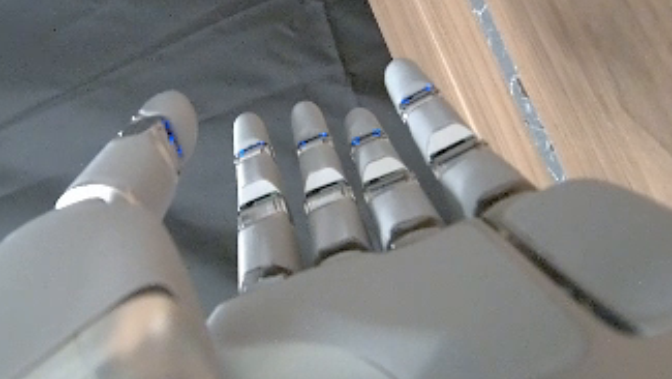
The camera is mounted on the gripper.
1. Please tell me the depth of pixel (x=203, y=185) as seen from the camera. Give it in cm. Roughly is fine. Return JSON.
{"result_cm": 59}
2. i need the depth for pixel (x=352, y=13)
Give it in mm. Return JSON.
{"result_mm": 563}
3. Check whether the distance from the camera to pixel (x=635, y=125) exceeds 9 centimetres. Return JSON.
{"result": true}
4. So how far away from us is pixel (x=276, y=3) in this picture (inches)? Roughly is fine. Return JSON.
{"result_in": 22}
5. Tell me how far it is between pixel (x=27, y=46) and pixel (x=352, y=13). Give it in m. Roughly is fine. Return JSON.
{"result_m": 0.46}
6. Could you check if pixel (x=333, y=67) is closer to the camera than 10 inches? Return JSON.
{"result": false}
